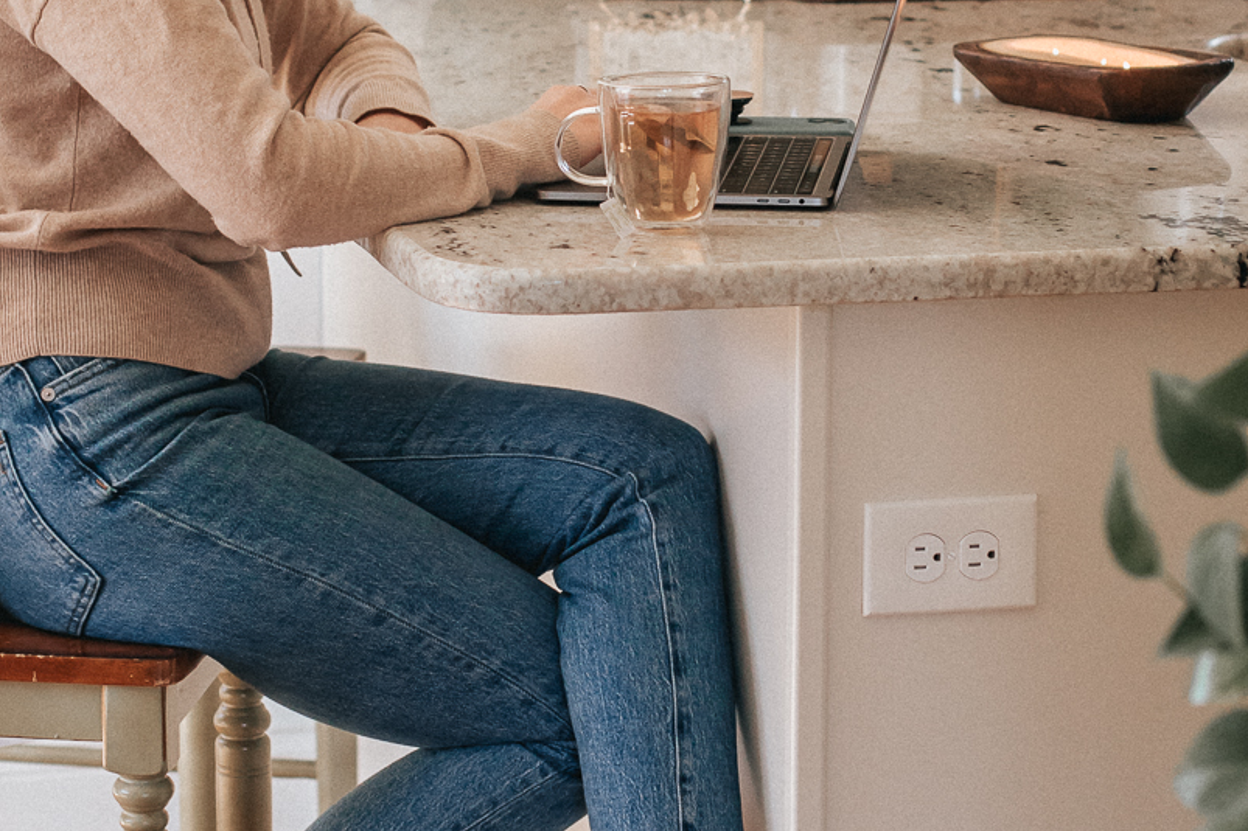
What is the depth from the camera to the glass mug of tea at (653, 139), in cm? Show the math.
Edges: (662, 72), (662, 224)
Physical span across the view: about 9.8 cm
Apparent span = 224 - 72 = 152 px
Focal length: about 3090 px
Distance from the camera = focal length * physical span / apparent span = 3090 * 9.8 / 152 = 199.2 cm
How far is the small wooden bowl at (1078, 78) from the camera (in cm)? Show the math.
Edges: (954, 51), (1215, 87)
Physical span across the view: about 20.3 cm
Apparent span = sqrt((1215 - 954)^2 + (87 - 51)^2) = 263 px
Distance from the camera = focal length * physical span / apparent span = 3090 * 20.3 / 263 = 238.5 cm
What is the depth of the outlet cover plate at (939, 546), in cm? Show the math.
Edges: (864, 560), (1035, 550)
Physical span across the view: about 11.2 cm
Apparent span = sqrt((1035 - 864)^2 + (560 - 550)^2) = 171 px
Distance from the camera = focal length * physical span / apparent span = 3090 * 11.2 / 171 = 202.4 cm
